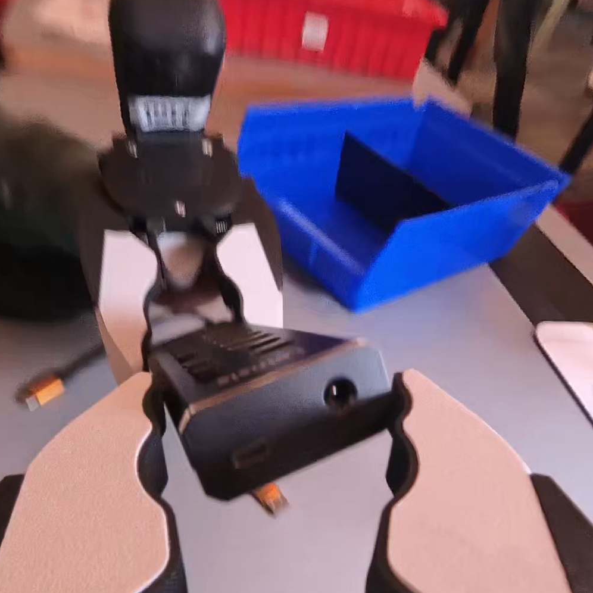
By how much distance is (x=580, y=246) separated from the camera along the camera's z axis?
689 mm

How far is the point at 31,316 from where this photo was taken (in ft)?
1.19

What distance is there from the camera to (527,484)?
84 millimetres

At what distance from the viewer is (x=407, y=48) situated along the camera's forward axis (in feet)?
3.17

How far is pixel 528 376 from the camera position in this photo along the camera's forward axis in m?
0.45

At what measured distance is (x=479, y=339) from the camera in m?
0.48

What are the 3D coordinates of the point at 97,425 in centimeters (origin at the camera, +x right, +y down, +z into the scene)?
(-4.3, 2.9, 9.8)

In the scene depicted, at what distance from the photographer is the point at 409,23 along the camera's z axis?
37.03 inches

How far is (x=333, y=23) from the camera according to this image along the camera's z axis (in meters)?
0.91

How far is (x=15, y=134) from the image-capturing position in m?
0.38
